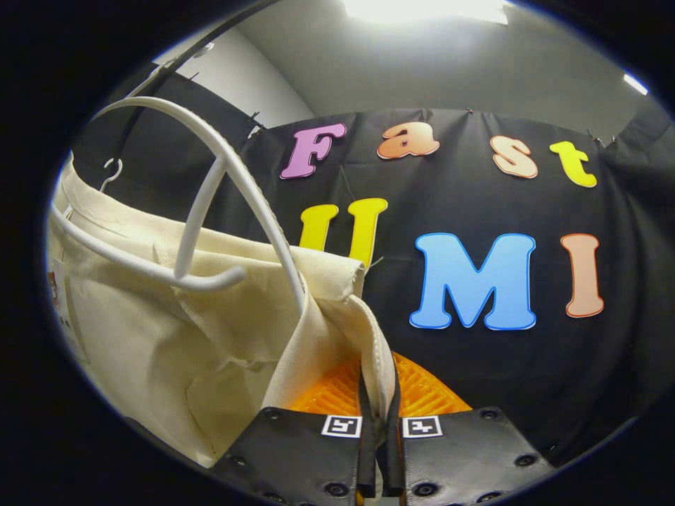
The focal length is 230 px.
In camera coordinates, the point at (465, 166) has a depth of 60.2 cm.
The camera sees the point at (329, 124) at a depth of 90.3 cm.
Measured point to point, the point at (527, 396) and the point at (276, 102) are 291.6 cm apart.
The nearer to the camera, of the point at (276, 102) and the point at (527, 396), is the point at (527, 396).
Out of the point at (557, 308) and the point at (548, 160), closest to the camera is the point at (557, 308).
